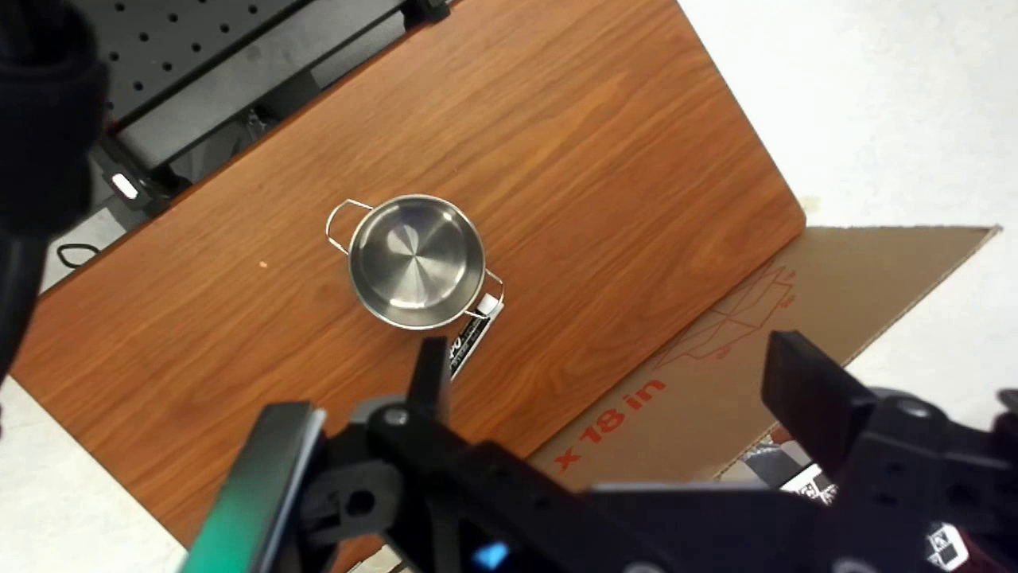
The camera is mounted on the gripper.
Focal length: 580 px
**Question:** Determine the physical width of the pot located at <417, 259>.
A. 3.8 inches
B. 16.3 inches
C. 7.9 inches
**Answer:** A.

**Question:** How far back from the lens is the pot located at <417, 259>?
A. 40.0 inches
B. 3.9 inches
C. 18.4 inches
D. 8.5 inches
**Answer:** C.

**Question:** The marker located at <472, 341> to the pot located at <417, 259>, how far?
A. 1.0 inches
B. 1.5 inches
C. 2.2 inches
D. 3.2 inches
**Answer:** D.

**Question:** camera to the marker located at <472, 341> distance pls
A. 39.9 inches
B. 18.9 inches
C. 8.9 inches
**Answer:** B.

